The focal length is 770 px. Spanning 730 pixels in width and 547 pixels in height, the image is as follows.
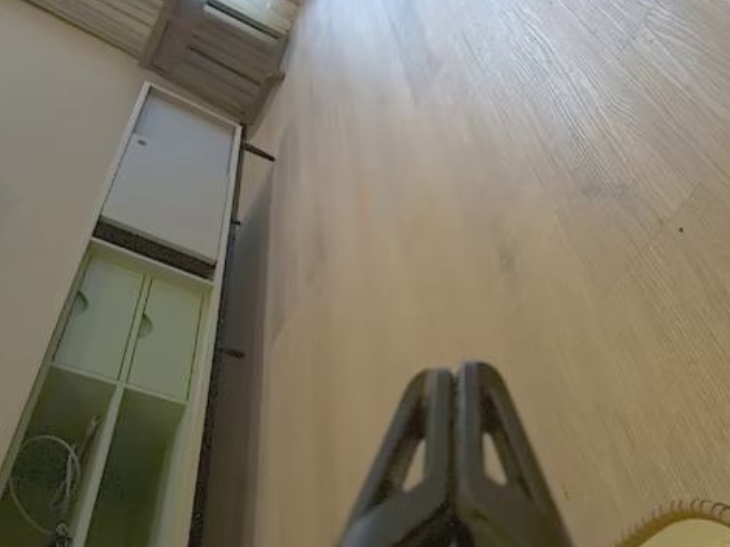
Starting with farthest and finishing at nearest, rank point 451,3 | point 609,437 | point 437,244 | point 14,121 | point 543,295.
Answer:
1. point 14,121
2. point 451,3
3. point 437,244
4. point 543,295
5. point 609,437

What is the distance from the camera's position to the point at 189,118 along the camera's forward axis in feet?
9.07

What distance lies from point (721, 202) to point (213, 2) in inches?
130.39

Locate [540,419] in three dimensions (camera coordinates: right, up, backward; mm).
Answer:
(201, -169, -869)

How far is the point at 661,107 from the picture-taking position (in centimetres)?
86.6

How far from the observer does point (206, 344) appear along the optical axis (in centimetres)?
193.5

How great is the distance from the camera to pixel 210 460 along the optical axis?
218.4 centimetres

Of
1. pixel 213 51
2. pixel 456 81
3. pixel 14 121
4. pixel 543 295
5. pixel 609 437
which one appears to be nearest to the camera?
pixel 609 437

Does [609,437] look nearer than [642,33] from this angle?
Yes

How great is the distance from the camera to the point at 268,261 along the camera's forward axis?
2447 mm

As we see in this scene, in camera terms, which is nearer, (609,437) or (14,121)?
(609,437)

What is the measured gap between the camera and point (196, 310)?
6.648 feet

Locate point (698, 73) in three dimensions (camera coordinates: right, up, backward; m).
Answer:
(0.373, 0.223, -0.827)

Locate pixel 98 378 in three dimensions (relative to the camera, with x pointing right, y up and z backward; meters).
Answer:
(-0.550, -0.222, -1.678)

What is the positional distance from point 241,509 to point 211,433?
51.7 centimetres

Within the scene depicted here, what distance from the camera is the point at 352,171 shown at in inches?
77.22

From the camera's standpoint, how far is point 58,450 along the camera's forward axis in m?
1.69

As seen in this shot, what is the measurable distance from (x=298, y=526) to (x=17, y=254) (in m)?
1.45

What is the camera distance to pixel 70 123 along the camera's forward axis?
10.315ft

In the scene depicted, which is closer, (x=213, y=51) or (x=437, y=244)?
(x=437, y=244)

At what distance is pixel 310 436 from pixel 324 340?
225mm

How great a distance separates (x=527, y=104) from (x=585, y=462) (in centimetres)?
62.2

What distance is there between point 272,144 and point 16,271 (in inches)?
45.17
